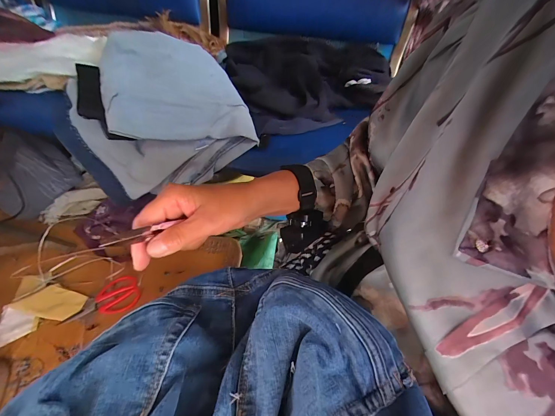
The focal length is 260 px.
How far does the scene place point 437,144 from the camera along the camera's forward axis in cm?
20.2

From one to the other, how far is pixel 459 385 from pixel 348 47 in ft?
2.843

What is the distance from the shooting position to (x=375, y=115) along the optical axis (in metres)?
0.287

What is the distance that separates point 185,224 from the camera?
23.8 centimetres

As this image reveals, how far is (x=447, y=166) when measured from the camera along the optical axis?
199mm

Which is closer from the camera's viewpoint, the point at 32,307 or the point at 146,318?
the point at 146,318

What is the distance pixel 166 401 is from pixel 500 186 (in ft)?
0.857

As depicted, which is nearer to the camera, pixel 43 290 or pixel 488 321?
pixel 488 321

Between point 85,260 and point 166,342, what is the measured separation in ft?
2.370

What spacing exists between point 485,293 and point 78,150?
24.50 inches

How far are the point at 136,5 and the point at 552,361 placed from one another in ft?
3.350

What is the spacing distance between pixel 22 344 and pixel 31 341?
0.057 feet

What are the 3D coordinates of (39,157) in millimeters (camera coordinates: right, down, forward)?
(-719, -154, 795)

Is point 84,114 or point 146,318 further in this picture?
point 84,114

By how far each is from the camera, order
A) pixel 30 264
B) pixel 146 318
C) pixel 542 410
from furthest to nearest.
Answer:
pixel 30 264, pixel 146 318, pixel 542 410

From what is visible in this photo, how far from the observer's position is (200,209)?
0.242 metres

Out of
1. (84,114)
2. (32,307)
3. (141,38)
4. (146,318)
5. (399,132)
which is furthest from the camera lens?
(32,307)

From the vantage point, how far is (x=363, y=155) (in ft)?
1.074

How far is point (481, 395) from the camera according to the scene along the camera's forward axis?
17.7 centimetres

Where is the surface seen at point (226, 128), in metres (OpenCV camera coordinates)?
(-0.093, -0.144, 0.476)

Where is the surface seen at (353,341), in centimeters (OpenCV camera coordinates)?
(5.5, 9.7, 19.0)

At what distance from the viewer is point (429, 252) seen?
210mm

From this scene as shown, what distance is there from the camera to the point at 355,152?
0.332m
